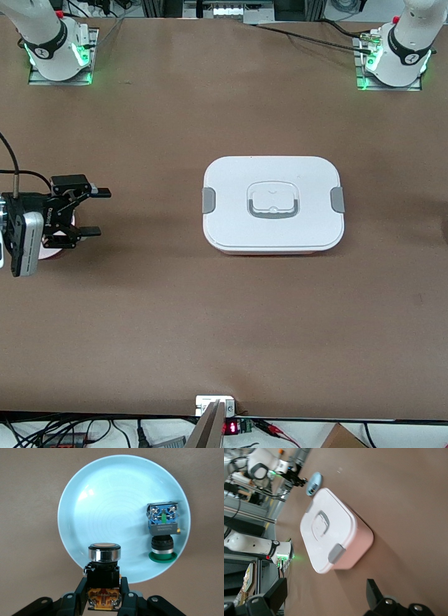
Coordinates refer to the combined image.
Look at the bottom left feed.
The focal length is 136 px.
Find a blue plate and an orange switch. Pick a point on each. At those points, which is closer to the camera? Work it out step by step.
Blue plate: at (105, 500), depth ≈ 19.7 cm
Orange switch: at (103, 588), depth ≈ 13.8 cm
Depths: 13.8 < 19.7
Answer: orange switch
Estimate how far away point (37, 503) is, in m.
0.220
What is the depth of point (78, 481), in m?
0.185
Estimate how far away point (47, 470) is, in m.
0.200
